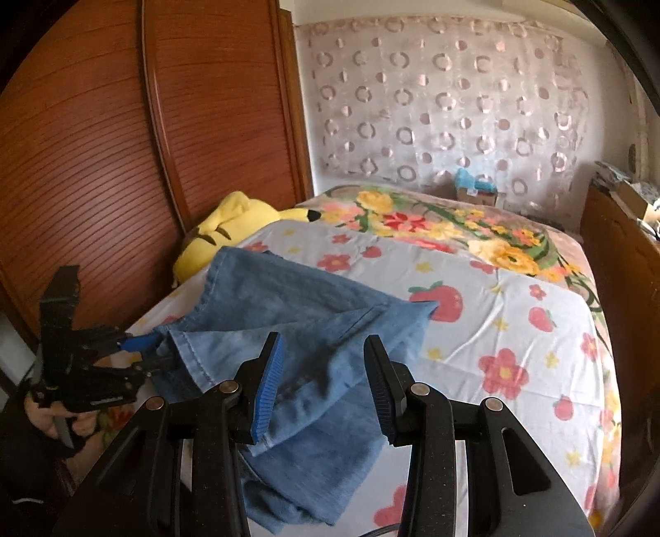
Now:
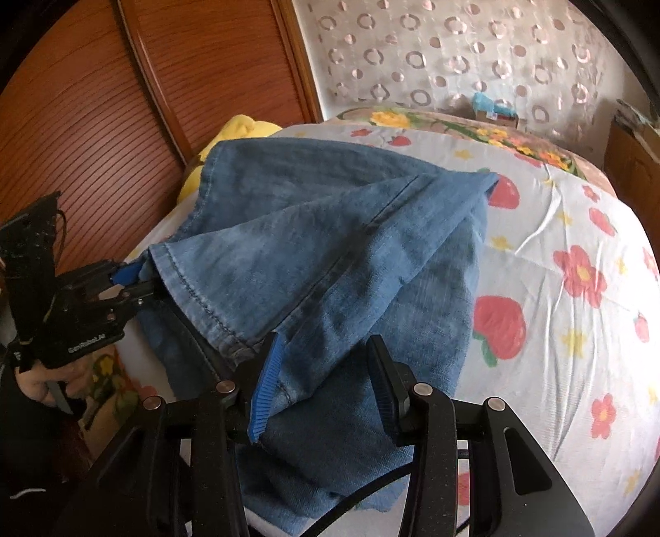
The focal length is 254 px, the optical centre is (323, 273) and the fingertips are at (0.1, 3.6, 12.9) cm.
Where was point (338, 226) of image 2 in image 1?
[311, 347]
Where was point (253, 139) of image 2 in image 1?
[252, 251]
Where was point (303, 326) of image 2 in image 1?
[282, 403]
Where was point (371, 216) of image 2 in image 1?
[333, 340]
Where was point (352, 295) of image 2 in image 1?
[316, 392]
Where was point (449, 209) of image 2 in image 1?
[389, 337]
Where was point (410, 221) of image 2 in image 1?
[358, 346]
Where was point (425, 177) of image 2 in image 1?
[376, 309]
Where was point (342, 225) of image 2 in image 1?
[314, 346]
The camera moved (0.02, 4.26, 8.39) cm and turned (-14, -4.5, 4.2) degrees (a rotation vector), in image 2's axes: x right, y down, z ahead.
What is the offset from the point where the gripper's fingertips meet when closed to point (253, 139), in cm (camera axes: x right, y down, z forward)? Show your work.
Match in image 1: (252, 251)
Lens distortion: too large to triangulate
Depth ≈ 23.9 cm
Right of the camera ≈ -7.5 cm
Down from the camera ≈ -14.4 cm
Offset = (right, down, depth) − fingertips = (-7.5, -14.4, 23.9) − (0.1, 3.6, 12.9) = (-7.6, -18.0, 11.0) cm
Would closing now pinch that exact spot? no
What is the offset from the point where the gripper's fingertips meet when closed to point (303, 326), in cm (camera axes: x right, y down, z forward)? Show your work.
Match in image 1: (282, 403)
Lens distortion: too large to triangulate
Depth ≈ 12.4 cm
Right of the camera = (x − centre x) × depth ÷ focal length = (303 − 323) × 12.4 ÷ 254 = -1.0 cm
Down from the camera = (y − centre y) × depth ÷ focal length = (326 − 273) × 12.4 ÷ 254 = 2.6 cm
Offset = (right, down, depth) − fingertips = (-1.0, 2.6, 12.4) − (0.1, 3.6, 12.9) = (-1.1, -1.0, -0.5) cm
Would closing now pinch that exact spot? maybe
